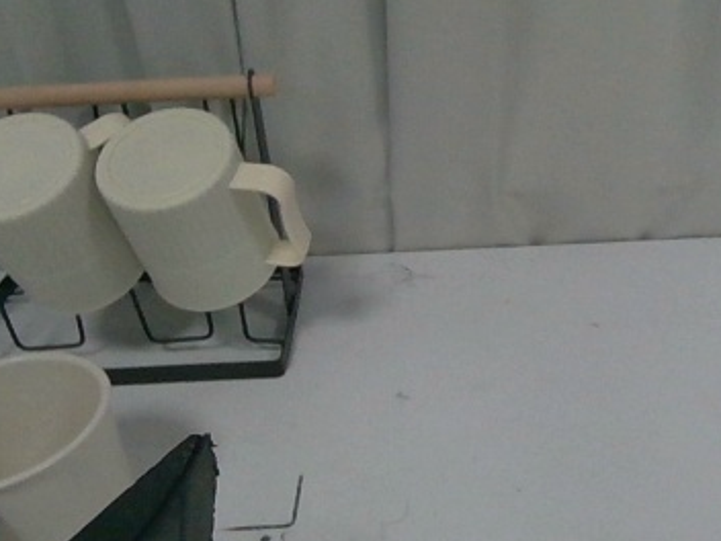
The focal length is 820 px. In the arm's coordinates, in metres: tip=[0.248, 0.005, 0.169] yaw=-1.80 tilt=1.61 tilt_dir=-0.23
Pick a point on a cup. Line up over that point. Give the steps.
Cup: at (183, 193)
Going straight down, the gripper lands: below the picture
Offset right in the picture ~ -0.150 m
Offset up in the picture ~ 0.307 m
Picture right, in the arm's axes = (cos(yaw), sin(yaw)) = (cos(-1.80), sin(-1.80)) = (-0.227, -0.974)
Picture up, in the arm's axes = (-sin(yaw), cos(yaw)) = (0.974, -0.227)
Move = offset right * picture right + offset up * picture up = -0.150 * (-0.227, -0.974) + 0.307 * (0.974, -0.227) = (0.333, 0.076) m
Target = tip + move = (0.248, 0.005) + (0.333, 0.076) = (0.581, 0.081) m
Distance to move = sqrt(0.333**2 + 0.076**2) = 0.342 m
Lined up before the move (within 0.02 m)? 0.342 >= 0.02, so no
